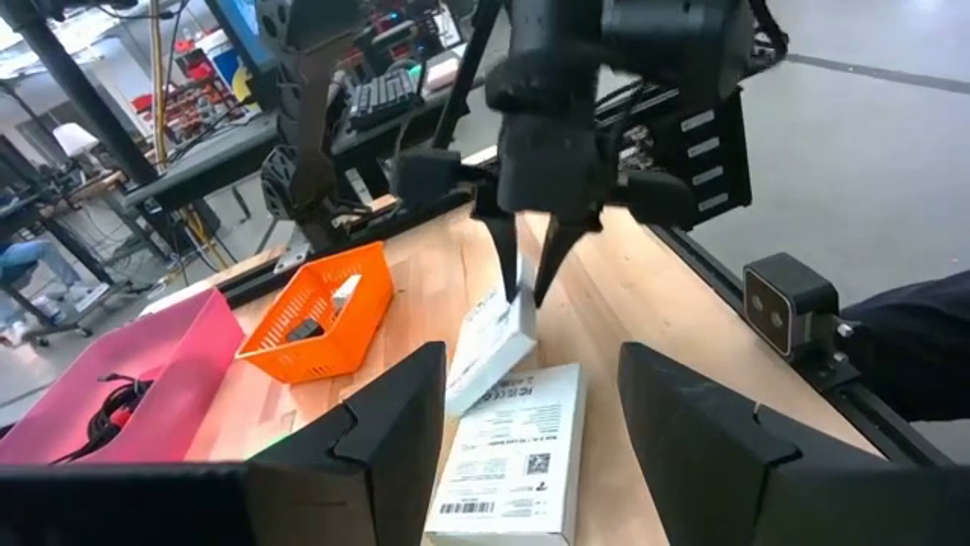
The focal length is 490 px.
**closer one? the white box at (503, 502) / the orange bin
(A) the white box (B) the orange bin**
A

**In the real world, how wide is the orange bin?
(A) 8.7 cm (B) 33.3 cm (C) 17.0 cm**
C

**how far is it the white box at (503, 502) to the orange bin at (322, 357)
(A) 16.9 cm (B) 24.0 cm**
B

